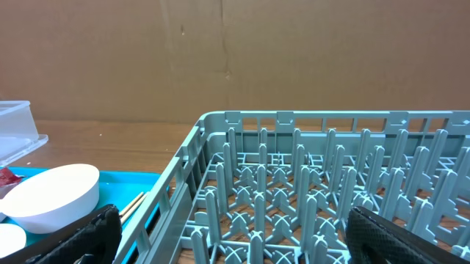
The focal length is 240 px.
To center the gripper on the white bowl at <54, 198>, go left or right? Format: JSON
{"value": "left"}
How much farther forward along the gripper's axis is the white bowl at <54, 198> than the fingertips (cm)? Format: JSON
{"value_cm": 21.6}
